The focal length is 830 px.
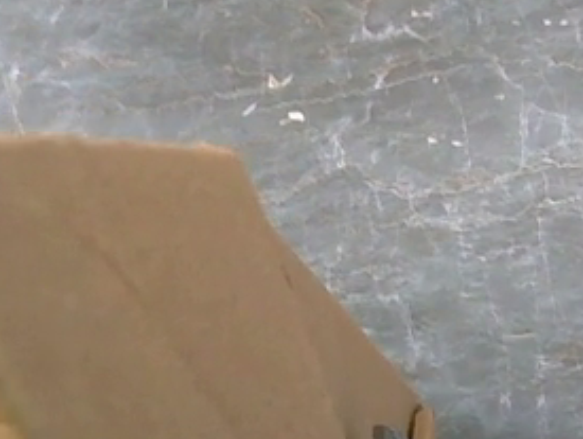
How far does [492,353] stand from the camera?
28.7 cm

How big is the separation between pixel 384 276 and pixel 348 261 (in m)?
0.017

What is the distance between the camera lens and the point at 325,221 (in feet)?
1.115

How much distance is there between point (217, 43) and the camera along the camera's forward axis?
41.6cm

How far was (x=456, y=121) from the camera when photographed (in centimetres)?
34.9

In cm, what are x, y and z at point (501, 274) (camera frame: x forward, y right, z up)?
(30.3, 7.8, -2.0)

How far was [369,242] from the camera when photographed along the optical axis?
0.328 meters

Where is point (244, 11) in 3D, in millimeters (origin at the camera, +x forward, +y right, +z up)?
(424, -22, 100)

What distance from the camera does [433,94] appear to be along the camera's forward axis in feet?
1.185

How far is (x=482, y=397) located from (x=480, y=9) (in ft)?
0.612

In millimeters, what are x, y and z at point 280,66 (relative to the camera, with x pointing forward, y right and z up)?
(395, -4, 69)

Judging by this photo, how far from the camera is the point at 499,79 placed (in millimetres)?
355

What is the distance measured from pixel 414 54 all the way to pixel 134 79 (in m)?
0.136

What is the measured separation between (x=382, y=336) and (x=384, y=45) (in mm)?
146

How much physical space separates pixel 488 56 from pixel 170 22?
163 millimetres

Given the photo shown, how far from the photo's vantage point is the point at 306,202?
348 millimetres

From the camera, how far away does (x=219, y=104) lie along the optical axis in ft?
1.288

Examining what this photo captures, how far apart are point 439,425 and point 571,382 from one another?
47mm
